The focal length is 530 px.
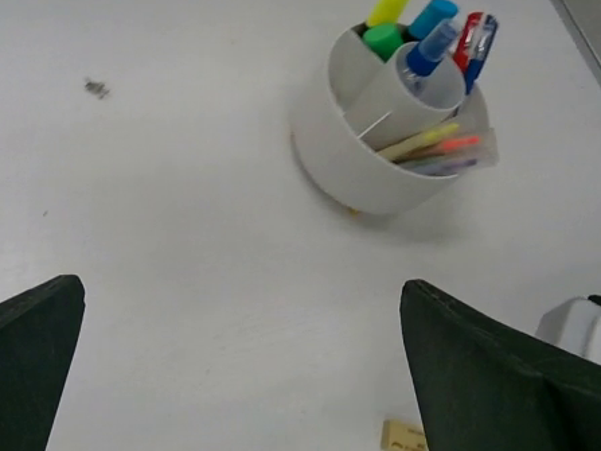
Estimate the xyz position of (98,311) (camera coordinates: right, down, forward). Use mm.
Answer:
(-140, 60, 355)

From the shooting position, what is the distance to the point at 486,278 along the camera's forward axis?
0.500 meters

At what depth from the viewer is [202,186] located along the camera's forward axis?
424mm

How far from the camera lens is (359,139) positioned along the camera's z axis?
0.384 m

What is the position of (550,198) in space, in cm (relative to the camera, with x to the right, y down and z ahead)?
(26.4, -2.8, 57.6)

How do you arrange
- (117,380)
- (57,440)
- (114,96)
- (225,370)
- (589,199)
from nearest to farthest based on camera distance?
(57,440) → (117,380) → (225,370) → (114,96) → (589,199)

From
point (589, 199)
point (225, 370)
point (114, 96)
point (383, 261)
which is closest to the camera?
point (225, 370)

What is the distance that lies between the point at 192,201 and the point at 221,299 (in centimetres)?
8.2

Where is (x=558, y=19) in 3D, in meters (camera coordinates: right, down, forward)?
(0.342, -0.273, 0.722)

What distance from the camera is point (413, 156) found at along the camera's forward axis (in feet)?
1.370

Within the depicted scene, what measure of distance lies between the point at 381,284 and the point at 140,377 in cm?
21.2

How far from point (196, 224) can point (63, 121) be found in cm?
13.2

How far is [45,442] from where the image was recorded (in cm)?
12.2

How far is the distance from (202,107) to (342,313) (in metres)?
0.212

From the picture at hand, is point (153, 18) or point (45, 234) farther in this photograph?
point (153, 18)

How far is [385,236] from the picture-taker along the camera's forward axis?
1.556 feet

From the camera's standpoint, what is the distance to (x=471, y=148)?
403 mm

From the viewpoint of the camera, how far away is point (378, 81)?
408mm

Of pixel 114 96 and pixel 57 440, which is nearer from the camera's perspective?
pixel 57 440

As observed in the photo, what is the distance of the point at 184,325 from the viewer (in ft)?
1.231

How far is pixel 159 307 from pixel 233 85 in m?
0.217

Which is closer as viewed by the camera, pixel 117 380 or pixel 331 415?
pixel 117 380

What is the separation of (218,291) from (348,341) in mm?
112
